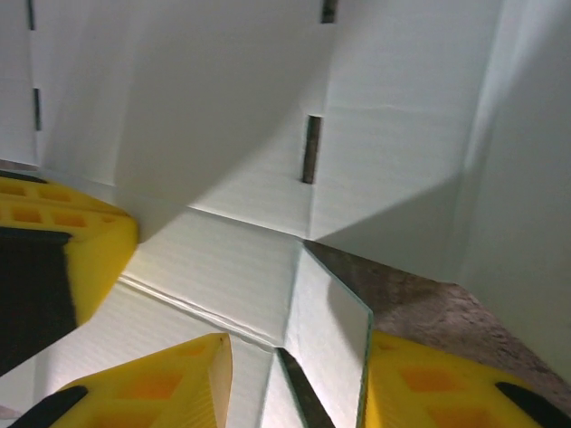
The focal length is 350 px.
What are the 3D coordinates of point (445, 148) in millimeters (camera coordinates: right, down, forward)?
(42, -17, 92)

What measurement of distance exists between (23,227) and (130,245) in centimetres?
4.3

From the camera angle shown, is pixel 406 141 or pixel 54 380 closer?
pixel 406 141

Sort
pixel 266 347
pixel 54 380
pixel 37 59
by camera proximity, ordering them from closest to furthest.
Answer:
pixel 266 347 < pixel 37 59 < pixel 54 380

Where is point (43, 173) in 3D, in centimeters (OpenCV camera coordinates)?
(-12.2, -2.1, 17.7)

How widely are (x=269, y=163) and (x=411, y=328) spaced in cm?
6.7

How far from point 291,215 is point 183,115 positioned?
0.187ft

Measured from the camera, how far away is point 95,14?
14.7 cm

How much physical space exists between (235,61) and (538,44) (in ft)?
0.278

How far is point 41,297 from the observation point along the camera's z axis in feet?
0.352

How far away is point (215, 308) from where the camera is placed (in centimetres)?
13.4

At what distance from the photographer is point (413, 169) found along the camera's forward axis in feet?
0.315

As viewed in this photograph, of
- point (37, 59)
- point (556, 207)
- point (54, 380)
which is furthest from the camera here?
point (54, 380)

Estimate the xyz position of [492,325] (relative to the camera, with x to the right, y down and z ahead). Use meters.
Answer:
(0.054, 0.029, 0.091)

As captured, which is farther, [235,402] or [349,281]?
[235,402]

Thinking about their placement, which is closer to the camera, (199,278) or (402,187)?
(402,187)

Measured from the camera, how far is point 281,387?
0.403 ft

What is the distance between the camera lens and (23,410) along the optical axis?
0.697 ft

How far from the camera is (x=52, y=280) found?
10.8cm

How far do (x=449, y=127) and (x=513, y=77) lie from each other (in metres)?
0.017

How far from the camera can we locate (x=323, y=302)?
100mm

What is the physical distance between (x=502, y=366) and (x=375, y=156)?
65 mm

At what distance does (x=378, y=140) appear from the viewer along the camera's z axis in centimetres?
9.9
